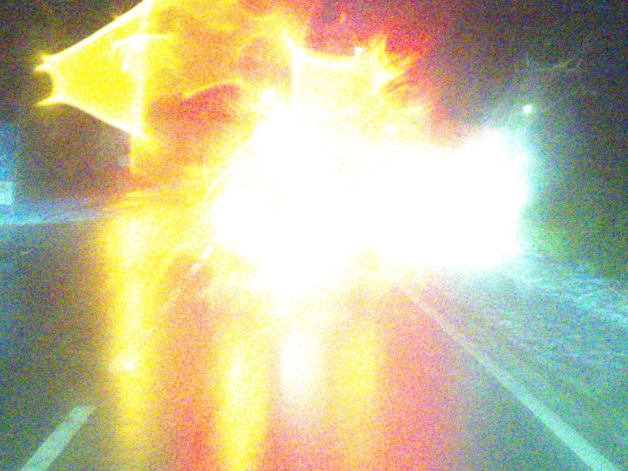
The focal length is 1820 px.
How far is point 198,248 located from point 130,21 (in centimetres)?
5001

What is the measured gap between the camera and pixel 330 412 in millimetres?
19938

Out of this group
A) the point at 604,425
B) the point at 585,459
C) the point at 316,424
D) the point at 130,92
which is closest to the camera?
the point at 585,459

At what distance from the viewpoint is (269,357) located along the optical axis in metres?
20.0

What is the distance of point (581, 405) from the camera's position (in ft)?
39.5

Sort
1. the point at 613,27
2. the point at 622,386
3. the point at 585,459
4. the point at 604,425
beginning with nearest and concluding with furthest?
the point at 585,459
the point at 604,425
the point at 622,386
the point at 613,27

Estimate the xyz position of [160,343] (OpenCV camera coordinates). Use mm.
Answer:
(-1392, 976, 16534)

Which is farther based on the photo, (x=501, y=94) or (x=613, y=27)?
(x=613, y=27)

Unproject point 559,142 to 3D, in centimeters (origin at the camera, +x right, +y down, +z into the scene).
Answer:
(426, -160, 3152)

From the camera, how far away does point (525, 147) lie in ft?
103

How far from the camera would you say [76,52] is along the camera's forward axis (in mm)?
68511

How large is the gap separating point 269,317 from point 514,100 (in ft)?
41.9

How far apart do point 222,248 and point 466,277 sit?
1231cm

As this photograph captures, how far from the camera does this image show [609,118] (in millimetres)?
31466

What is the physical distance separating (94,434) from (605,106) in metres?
22.2

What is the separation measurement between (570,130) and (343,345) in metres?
12.7

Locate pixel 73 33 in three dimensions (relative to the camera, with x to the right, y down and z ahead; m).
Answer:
(-9.02, -7.52, 68.22)

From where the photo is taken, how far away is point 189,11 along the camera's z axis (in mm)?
69649

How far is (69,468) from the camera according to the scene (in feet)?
31.9

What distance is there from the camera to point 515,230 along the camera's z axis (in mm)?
31698

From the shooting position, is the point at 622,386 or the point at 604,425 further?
the point at 622,386

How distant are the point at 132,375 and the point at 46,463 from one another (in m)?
4.28

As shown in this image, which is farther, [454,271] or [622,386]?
[454,271]
